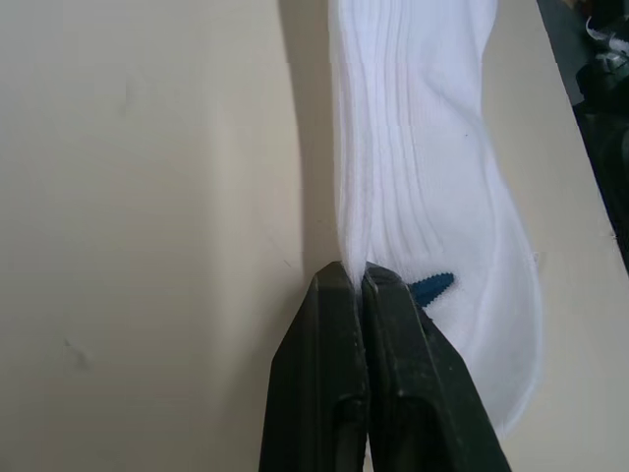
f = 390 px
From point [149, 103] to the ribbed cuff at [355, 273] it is 2.9 in.
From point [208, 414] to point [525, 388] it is 3.2 in.
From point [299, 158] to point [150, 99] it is 1.8 in.
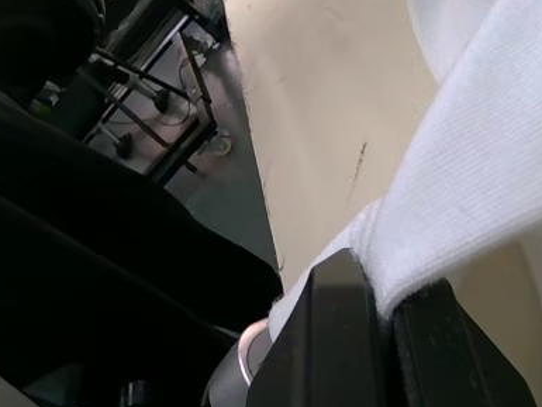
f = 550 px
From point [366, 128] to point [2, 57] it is 6.4 in.
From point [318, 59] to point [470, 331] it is 7.4 in.
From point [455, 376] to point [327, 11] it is 8.6 in.
